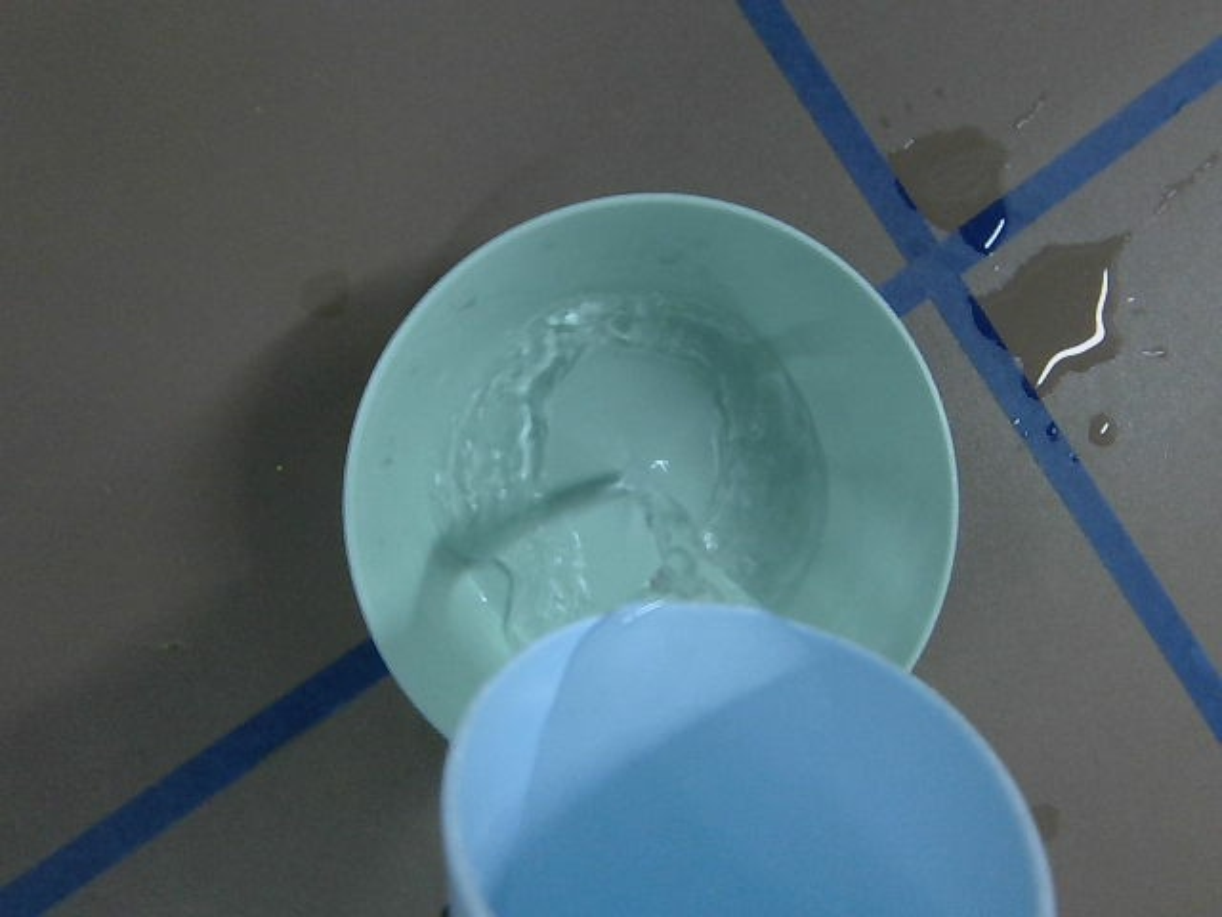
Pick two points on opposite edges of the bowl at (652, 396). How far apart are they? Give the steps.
Physical span ≈ 11.7 cm
Edge pixels: (344, 493), (939, 405)
Span in the image = √((939 − 344)² + (493 − 405)²) = 601 px
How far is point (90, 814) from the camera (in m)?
0.200
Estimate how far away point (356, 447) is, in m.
0.163
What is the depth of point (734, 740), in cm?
15.4
